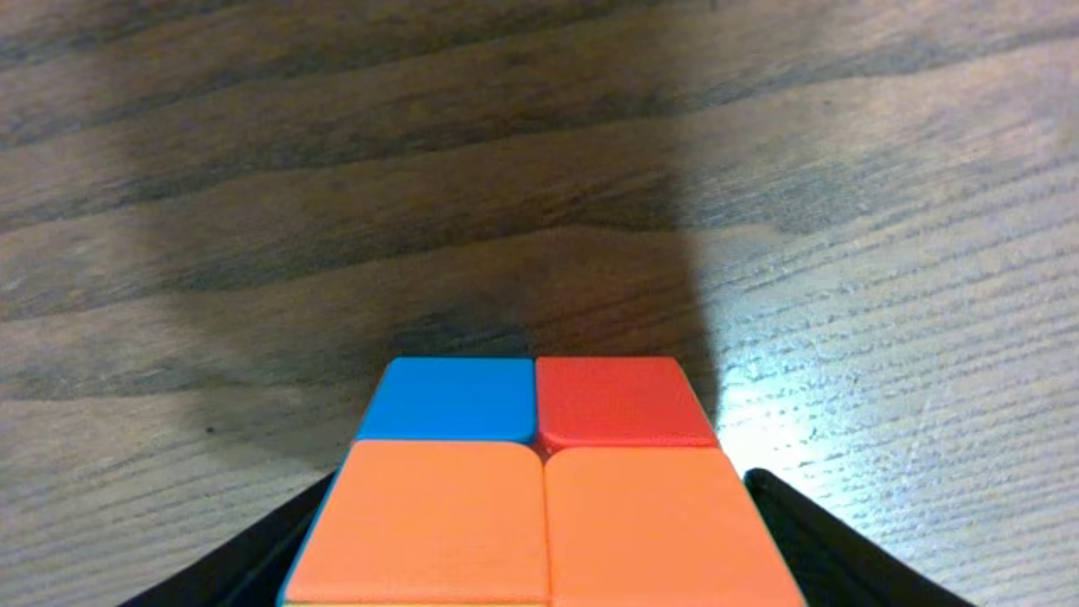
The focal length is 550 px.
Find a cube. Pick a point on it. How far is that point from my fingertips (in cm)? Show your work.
Where the fingertips would meet: at (538, 498), depth ≈ 9.5 cm
Cube: at (658, 531), depth ≈ 5.8 cm
Ahead = object depth − fingertip depth = 5.8 − 9.5 = -3.7 cm
Right of the fingertips ≈ 1.3 cm
Down from the fingertips ≈ -1.0 cm
Distance = √(ahead² + right² + down²) = √((-3.7)² + 1.3² + (-1.0)²) = 4.0 cm
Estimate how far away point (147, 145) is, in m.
0.08
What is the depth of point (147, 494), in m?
0.10
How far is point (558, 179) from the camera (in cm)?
8.6
